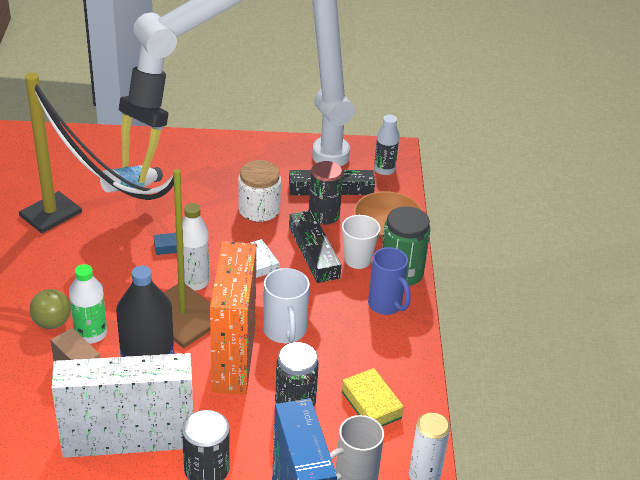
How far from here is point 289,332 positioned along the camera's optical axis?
203.2 centimetres

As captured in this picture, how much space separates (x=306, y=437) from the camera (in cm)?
164.2

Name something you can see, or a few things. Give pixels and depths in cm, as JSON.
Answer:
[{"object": "can", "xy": [206, 446], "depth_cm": 173.2}]

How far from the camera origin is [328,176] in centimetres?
224.1

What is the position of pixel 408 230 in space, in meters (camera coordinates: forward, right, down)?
(2.098, 0.167, -0.018)

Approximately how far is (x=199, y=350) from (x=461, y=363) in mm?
1077

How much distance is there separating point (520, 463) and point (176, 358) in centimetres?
120.3

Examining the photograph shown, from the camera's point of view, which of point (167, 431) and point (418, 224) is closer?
point (167, 431)

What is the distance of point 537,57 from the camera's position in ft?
13.473

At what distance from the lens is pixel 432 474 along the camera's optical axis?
1797mm

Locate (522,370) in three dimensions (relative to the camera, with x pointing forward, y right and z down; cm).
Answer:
(291.4, 53.0, 34.1)

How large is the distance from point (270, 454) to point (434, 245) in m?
1.515

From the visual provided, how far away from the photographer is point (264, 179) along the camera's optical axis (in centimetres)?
225.4

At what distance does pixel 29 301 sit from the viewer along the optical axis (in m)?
2.102

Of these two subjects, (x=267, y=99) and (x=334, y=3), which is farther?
(x=267, y=99)

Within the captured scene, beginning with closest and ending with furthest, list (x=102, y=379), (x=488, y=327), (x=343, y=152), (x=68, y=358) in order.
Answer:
1. (x=102, y=379)
2. (x=68, y=358)
3. (x=343, y=152)
4. (x=488, y=327)

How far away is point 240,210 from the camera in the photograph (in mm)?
2314

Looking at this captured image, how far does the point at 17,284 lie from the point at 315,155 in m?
0.710
